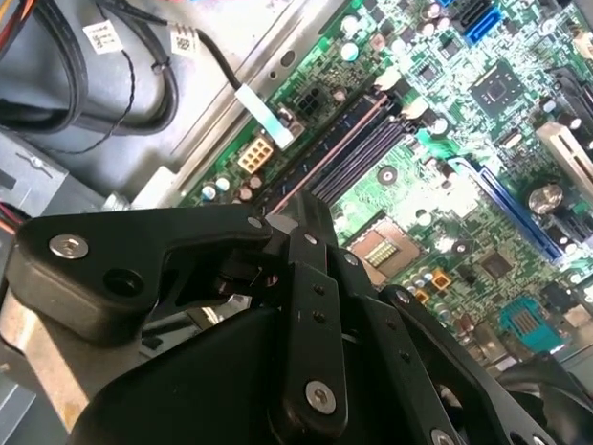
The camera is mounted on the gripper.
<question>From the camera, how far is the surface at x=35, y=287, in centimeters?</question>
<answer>6.4 cm</answer>
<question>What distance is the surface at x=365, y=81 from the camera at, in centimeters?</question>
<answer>19.7 cm</answer>
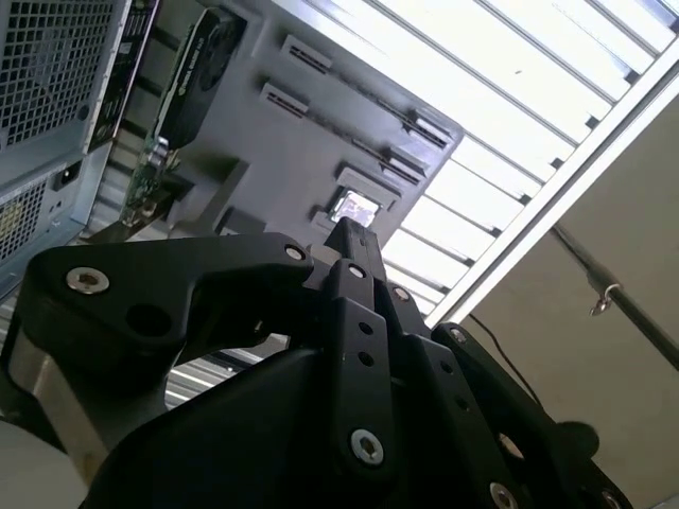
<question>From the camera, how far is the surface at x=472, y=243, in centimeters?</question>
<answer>40.3 cm</answer>
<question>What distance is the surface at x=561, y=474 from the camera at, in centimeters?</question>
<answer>7.8 cm</answer>
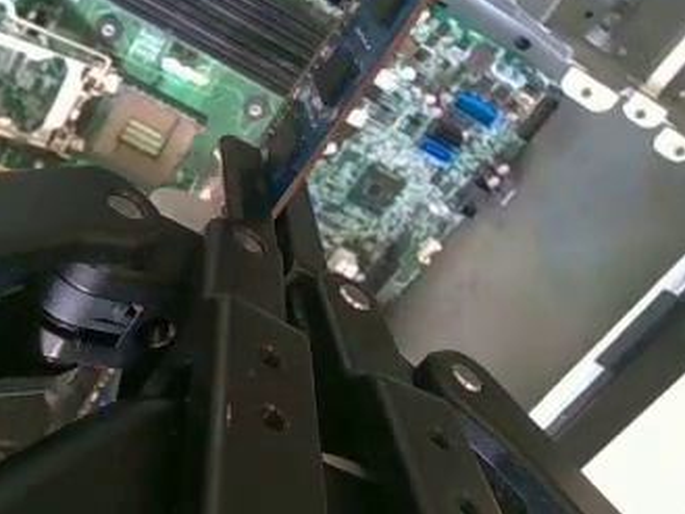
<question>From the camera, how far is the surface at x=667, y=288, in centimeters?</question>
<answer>26.7 cm</answer>
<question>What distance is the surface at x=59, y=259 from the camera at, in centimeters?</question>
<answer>9.6 cm</answer>
